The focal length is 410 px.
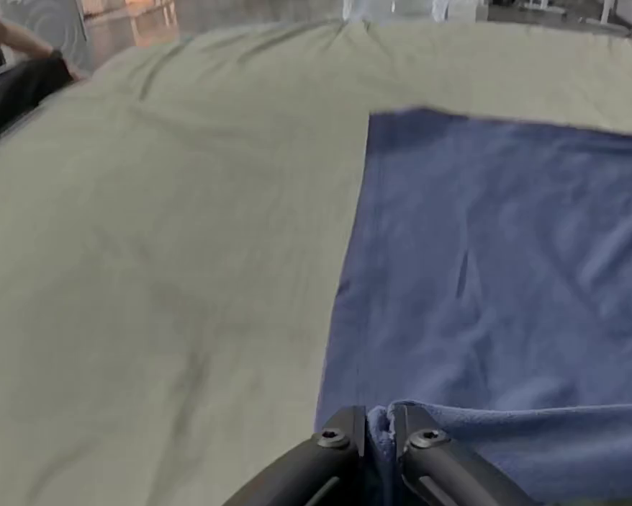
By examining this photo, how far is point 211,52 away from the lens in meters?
0.826

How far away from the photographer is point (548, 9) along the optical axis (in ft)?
9.850

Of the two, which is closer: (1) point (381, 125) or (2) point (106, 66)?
(1) point (381, 125)

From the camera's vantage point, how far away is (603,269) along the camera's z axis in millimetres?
267

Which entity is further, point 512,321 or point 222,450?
point 512,321

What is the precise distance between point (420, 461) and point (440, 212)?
28.2 cm

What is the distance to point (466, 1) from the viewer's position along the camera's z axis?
8.651 feet

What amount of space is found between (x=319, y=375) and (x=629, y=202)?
333 millimetres

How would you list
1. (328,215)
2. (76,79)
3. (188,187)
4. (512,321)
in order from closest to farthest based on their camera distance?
(512,321) → (328,215) → (188,187) → (76,79)

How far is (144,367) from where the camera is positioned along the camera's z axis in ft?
0.852

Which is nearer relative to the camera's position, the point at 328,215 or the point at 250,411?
the point at 250,411

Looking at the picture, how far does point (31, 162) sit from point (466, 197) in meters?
0.618

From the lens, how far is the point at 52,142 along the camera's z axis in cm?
58.4

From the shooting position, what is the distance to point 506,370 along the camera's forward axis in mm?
222

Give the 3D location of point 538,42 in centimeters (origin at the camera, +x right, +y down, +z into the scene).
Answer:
(47.0, -45.9, 72.1)

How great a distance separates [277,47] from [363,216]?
0.603 m

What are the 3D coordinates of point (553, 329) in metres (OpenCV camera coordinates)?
(0.154, 0.053, 0.236)

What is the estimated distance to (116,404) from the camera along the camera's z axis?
23.9 cm

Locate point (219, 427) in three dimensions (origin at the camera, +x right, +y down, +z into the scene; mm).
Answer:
(-58, 101, 225)

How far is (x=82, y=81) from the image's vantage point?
0.857 metres

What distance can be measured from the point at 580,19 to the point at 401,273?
4.173m

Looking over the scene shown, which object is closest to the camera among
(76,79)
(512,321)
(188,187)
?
(512,321)

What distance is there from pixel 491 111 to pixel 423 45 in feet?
1.065
